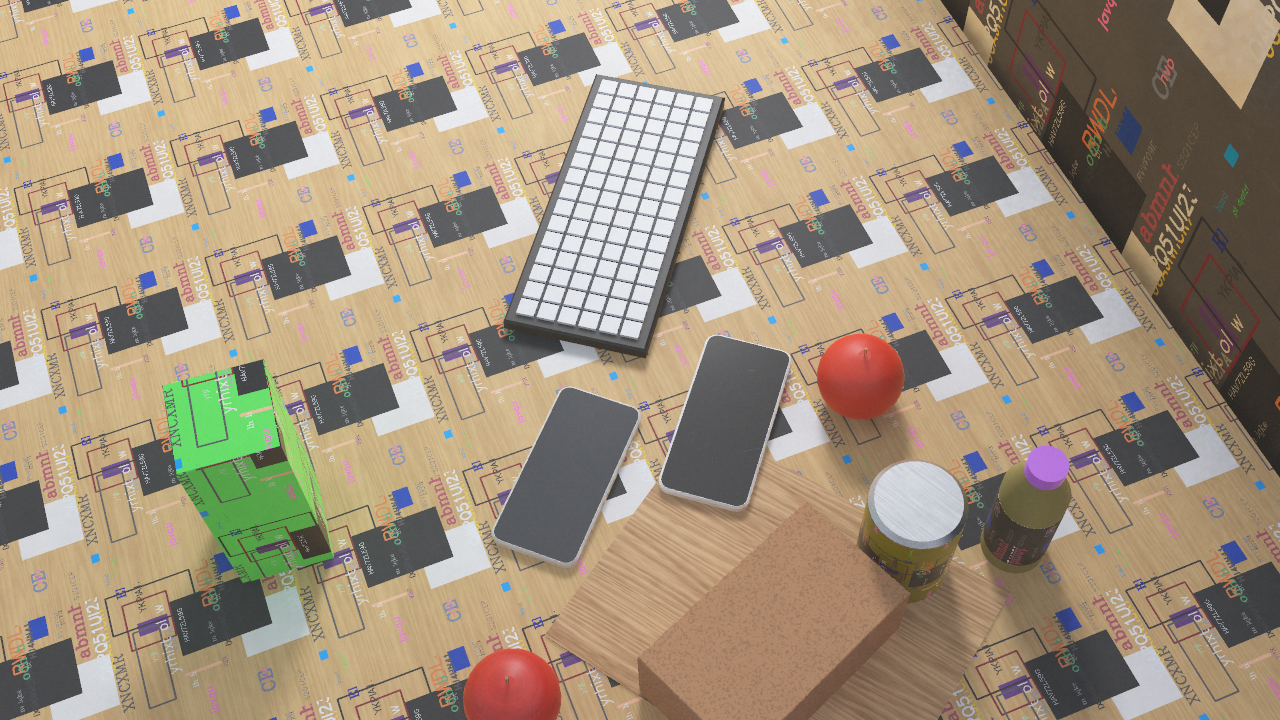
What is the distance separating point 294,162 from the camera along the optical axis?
56.11 inches

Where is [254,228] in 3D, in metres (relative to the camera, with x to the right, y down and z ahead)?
(-0.359, -0.123, 1.384)

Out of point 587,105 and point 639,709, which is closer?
point 639,709

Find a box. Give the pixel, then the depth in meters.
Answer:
(247, 470), 1.057 meters

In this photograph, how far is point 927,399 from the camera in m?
1.271

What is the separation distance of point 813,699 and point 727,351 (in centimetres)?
33.1

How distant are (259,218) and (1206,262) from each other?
2.759 feet

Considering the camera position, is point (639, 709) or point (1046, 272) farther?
point (1046, 272)

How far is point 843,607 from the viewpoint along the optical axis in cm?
109.5

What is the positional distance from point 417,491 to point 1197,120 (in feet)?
2.277

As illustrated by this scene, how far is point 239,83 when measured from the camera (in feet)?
4.858

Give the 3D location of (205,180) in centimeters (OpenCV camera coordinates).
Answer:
(-41.4, -17.1, 141.6)

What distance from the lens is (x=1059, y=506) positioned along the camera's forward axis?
1.100 meters

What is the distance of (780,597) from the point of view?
1100 millimetres

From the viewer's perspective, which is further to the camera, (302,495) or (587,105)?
(587,105)

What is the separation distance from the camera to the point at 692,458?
123.5cm

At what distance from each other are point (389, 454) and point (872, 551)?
0.414 meters

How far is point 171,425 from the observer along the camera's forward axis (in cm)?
105.5
